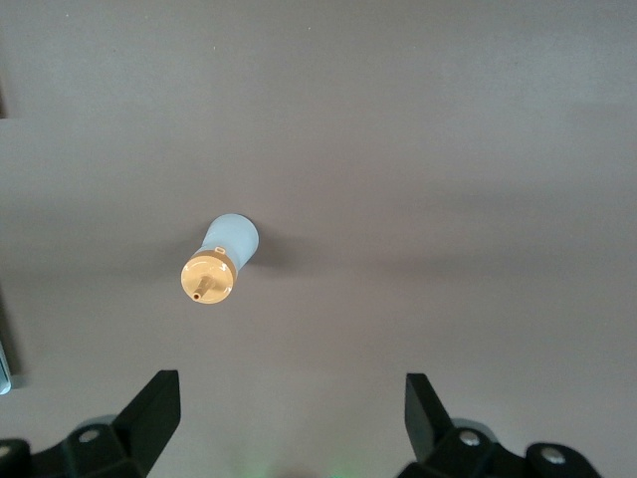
Tell me the distance from the viewpoint to the sauce bottle at pixel (217,260). Give it in meters.

0.387 m

the depth at pixel (147,460)? Give it in meters.

0.121 m

What's the camera depth reading for pixel (568,295)? Give it in meters.

0.579 m

How far apart are pixel (125,208) and the sauce bottle at pixel (217,260) in real space, point to point? Give it in meters.

0.226 m

